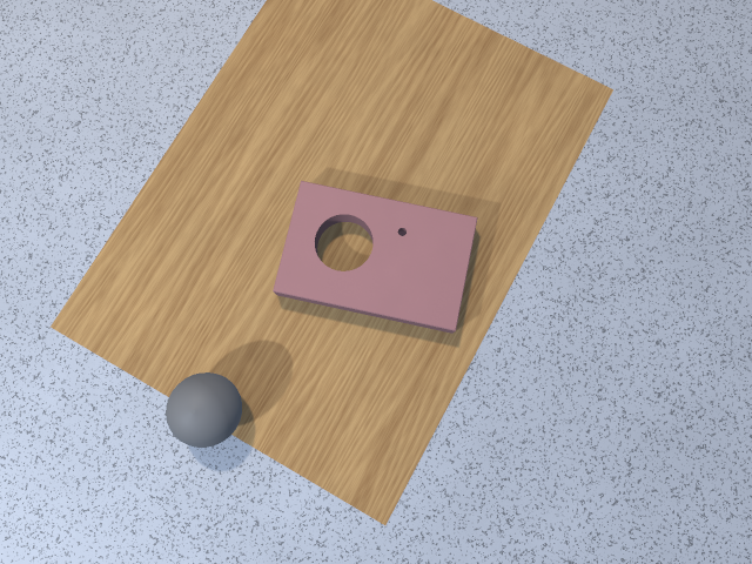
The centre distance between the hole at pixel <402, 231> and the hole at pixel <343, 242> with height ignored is 1.3 in.
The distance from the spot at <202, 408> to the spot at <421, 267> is 5.3 in.
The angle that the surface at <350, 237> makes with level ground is 0°.
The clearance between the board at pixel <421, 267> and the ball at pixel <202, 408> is 2.0 in.
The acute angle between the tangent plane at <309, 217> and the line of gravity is 90°.
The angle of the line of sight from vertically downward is 10°.
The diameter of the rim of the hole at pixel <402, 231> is 0.2 in.
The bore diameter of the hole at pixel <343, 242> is 1.3 in.
